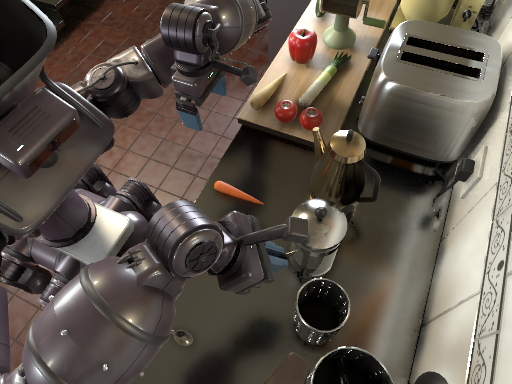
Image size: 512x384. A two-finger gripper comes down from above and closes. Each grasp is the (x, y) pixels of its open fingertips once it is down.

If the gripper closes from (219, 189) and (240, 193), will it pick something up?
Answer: No

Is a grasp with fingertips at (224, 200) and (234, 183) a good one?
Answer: Yes

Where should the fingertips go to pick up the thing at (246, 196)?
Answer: [[219, 197], [242, 185]]

